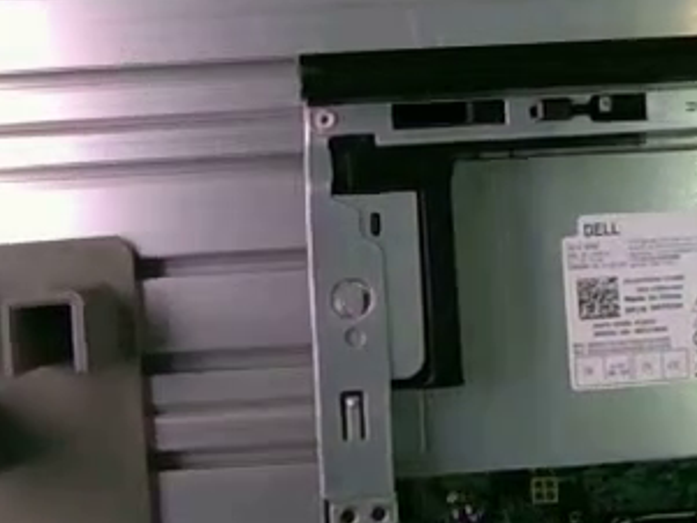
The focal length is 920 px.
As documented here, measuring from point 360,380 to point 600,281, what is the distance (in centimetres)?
6.4

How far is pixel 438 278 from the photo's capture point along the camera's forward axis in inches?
8.40

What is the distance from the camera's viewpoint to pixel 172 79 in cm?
37.5

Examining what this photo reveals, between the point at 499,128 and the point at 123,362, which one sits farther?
the point at 123,362

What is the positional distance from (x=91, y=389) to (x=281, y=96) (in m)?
0.141

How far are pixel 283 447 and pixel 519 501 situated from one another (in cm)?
9.7

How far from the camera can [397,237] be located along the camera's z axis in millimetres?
211

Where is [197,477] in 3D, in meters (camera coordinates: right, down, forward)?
(-0.061, 0.088, 0.381)

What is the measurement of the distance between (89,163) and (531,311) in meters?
0.220

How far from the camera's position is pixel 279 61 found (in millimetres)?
374

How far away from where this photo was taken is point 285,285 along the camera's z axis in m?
0.378

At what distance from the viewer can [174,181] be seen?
0.376m

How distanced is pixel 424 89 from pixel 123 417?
221 mm

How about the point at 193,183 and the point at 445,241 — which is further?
the point at 193,183

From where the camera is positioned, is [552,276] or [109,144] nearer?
[552,276]

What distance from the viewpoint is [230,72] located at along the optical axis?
14.75 inches

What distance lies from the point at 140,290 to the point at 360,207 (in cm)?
19.1

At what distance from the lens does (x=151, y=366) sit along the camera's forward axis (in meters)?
0.382

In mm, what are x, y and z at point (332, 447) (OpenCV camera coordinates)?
(-4, 42, 212)

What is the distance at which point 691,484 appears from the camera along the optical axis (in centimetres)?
36.9

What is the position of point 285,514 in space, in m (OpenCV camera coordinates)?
(-0.025, 0.103, 0.381)
